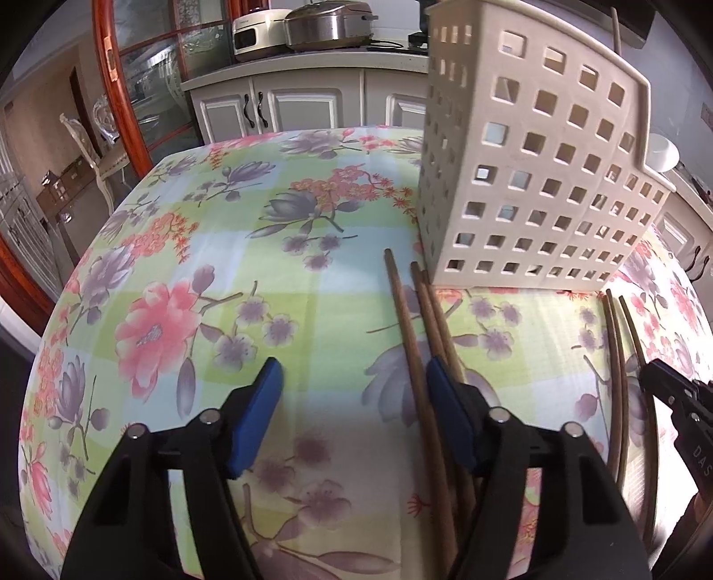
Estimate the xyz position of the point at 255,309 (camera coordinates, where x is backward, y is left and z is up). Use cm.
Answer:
(-15.1, 5.7, -0.9)

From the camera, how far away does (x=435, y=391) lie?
0.354 feet

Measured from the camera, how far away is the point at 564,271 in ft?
0.43

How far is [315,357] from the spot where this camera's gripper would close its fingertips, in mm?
20

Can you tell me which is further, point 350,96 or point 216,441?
point 350,96

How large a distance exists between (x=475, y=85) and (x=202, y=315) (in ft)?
0.58

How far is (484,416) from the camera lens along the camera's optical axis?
0.244ft

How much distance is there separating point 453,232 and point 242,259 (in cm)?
13.4

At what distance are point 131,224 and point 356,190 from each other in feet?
0.80

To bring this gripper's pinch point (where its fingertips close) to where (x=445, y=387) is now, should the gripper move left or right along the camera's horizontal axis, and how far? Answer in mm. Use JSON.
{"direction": "right", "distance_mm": 35}

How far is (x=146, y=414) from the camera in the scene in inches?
4.30

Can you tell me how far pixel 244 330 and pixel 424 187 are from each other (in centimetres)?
13.7

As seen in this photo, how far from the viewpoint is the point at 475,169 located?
0.297 ft

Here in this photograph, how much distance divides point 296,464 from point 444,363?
7.8 cm

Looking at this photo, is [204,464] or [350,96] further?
[350,96]

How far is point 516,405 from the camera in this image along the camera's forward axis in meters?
0.11

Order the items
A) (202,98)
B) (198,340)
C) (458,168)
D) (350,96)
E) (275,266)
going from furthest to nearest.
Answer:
(202,98)
(350,96)
(275,266)
(198,340)
(458,168)

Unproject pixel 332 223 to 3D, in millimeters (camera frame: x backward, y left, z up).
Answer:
(-193, 16, 50)

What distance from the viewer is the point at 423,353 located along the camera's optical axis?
5.21 inches

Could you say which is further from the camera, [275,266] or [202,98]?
[202,98]

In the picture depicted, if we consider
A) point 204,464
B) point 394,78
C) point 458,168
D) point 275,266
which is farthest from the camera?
point 394,78

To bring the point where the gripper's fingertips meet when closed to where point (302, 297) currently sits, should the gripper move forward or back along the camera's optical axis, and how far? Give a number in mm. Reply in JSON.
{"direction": "forward", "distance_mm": 24}

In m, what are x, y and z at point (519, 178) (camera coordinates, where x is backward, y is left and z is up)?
(-0.092, -0.068, 0.048)

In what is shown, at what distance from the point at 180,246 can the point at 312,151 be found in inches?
6.78

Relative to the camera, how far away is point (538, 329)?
0.14 meters

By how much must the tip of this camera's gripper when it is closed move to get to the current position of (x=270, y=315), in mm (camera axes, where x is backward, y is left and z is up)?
(-18, 47, 23)

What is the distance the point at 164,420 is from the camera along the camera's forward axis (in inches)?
4.28
